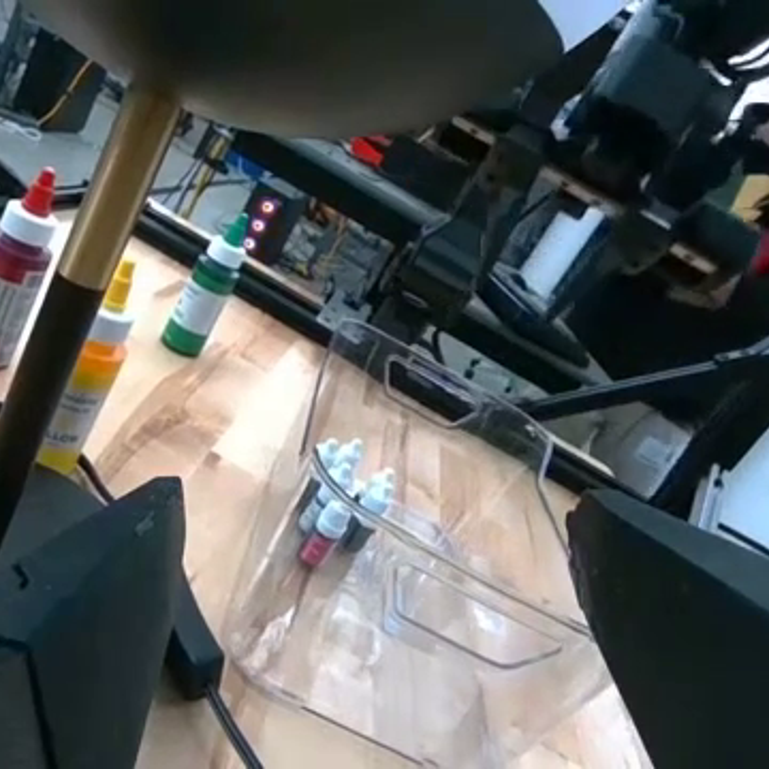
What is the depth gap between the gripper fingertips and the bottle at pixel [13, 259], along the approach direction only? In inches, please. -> ~11.7 inches.
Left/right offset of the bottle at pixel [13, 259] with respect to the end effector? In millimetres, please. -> Left by 186 millimetres.
